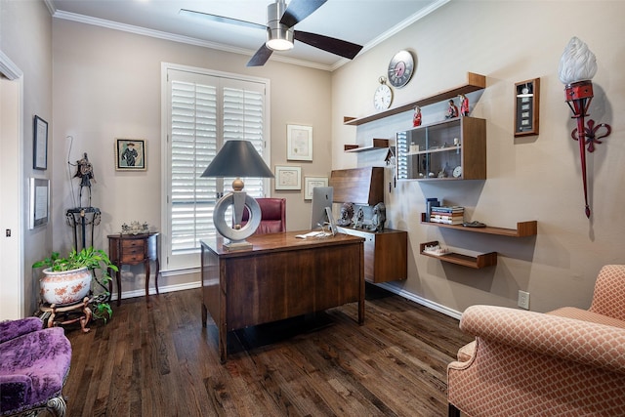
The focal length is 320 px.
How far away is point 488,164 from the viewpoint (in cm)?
281

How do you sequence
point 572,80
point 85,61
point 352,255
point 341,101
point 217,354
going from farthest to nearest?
point 341,101, point 85,61, point 352,255, point 217,354, point 572,80

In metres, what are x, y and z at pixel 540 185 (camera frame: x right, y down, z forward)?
(1.75, -0.18, 2.44)

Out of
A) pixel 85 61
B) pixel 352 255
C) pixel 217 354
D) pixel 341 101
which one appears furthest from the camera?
pixel 341 101

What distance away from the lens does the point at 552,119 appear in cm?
235

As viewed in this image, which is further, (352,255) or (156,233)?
(156,233)

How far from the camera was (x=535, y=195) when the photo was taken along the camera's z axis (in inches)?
97.3

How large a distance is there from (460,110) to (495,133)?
0.37 meters

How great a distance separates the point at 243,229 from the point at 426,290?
218 cm

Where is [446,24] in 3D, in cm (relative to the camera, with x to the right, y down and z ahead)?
(133, -182, 315)

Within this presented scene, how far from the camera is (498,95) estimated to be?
272 centimetres

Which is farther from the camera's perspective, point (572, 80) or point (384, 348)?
point (384, 348)

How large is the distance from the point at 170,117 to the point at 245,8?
1.54 m

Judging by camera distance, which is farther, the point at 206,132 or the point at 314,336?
the point at 206,132

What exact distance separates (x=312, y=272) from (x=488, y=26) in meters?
2.64

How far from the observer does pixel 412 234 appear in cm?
363

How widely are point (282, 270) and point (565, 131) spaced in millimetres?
2320

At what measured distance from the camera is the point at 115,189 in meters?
3.67

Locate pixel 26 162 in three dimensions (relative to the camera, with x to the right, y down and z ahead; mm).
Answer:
(-2372, -381, 2645)

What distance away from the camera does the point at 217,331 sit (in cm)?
288

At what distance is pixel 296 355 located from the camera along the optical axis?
2.44m

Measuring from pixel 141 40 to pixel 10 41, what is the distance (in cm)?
163

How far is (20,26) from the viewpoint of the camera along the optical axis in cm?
250
